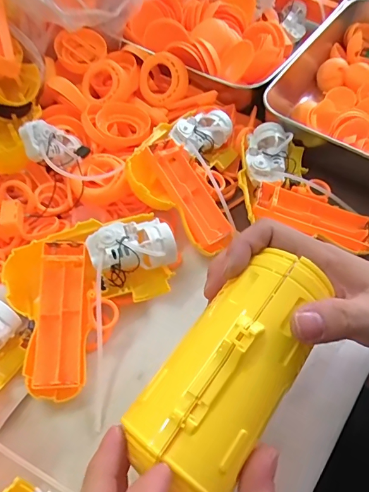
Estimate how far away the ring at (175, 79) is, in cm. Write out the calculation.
Opposite edges: (164, 51), (164, 107)
Physical span ≈ 6.2 cm
Span in the image = 107 - 51 = 56 px
Focal length ≈ 370 px
Depth = focal length · physical span / span in the image = 370 · 6.2 / 56 = 41.0 cm
